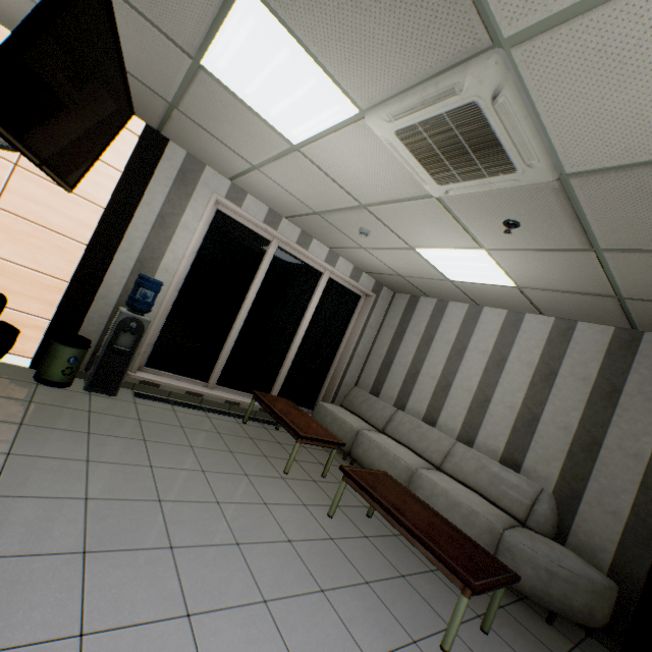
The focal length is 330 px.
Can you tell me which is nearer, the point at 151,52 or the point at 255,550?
the point at 255,550

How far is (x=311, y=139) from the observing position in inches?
116

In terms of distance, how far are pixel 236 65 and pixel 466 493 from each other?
197 inches

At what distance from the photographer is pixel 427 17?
1570 mm

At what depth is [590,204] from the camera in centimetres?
228

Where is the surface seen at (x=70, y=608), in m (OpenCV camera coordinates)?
(-1.23, 1.36, 1.57)

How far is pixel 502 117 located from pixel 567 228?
1.30 meters

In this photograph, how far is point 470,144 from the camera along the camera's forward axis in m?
2.14

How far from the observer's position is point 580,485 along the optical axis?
12.5 ft

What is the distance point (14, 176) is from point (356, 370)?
19.3 feet

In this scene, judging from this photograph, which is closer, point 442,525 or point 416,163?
point 416,163

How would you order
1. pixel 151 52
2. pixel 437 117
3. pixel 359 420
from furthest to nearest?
pixel 359 420 > pixel 151 52 > pixel 437 117

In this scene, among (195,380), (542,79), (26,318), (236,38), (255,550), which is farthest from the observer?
(195,380)

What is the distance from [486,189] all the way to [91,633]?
3.56m

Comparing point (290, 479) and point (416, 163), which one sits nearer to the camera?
point (416, 163)

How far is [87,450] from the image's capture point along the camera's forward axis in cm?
281

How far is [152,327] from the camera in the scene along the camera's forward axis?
455 cm

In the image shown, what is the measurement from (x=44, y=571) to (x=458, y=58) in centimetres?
342

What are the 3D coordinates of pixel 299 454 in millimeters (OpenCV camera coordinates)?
(-400, 1912, 4836)

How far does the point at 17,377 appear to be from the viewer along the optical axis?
3.55m

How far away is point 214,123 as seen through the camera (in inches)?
133

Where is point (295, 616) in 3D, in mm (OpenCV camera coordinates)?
(-190, 1842, 2064)

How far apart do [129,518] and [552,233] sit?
3.97m
